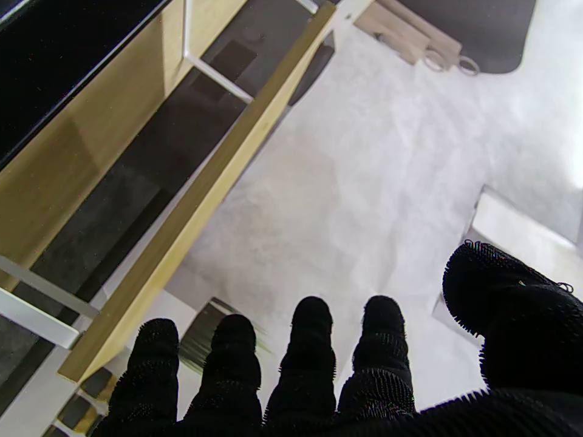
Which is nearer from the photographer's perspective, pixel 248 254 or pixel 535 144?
pixel 248 254

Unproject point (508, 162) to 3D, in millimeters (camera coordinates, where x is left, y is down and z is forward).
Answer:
(-430, -111, 643)

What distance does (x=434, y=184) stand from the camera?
599 mm

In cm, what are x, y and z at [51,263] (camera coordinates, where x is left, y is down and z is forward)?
(31.8, 6.0, 44.7)

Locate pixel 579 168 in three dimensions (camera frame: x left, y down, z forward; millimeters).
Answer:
(-603, -105, 671)

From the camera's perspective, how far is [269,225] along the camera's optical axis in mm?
528

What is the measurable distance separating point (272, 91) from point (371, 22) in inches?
18.91

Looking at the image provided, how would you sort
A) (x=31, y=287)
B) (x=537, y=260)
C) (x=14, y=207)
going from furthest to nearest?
(x=537, y=260), (x=31, y=287), (x=14, y=207)

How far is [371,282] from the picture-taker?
54.1 cm

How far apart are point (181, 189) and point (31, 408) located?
0.33m

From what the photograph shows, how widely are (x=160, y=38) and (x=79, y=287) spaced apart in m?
0.34

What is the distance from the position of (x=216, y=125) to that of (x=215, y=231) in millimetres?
172

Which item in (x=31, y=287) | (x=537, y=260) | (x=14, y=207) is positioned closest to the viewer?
(x=14, y=207)

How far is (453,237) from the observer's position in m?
0.58

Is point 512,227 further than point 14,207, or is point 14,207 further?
point 512,227

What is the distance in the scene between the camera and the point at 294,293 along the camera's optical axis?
1.691ft

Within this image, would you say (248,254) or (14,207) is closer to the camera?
(14,207)

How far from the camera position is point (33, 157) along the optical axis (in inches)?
12.73

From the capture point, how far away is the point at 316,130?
577 mm

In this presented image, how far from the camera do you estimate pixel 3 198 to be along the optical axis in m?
0.32

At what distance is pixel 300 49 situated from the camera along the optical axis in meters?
0.33

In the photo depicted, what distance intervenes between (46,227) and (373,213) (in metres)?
0.47

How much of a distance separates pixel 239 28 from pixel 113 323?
1.835ft
